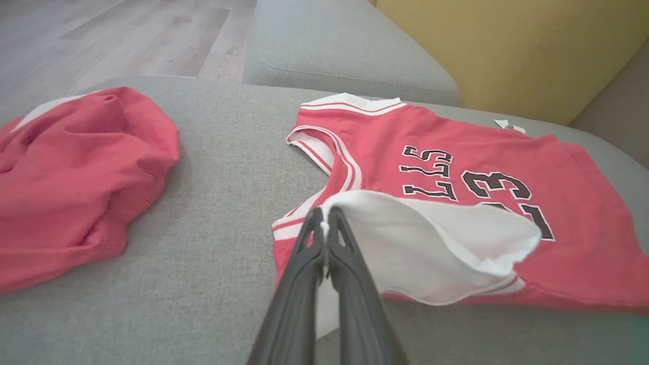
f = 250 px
Find the depth of pixel <221, 24>. Roughly is fine.

1643 mm.

Which of pixel <402, 321> and pixel <220, 55> is at the front, depth-wise?

Pixel <402, 321>.

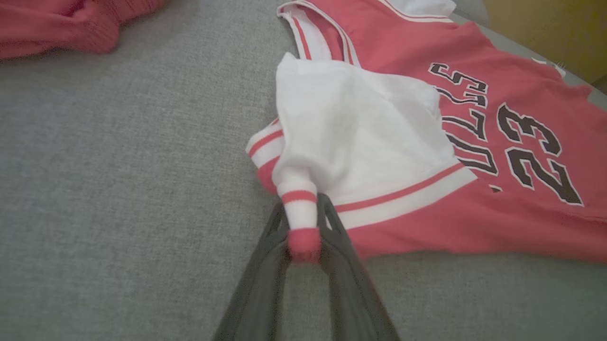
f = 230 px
Find the depth of pixel <495, 284>. Roughly is fine.

148 mm.

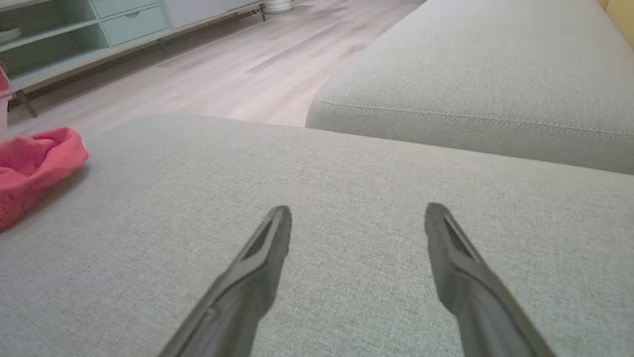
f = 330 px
Find the depth of pixel <426, 348>. Roughly is fine.

159 mm.

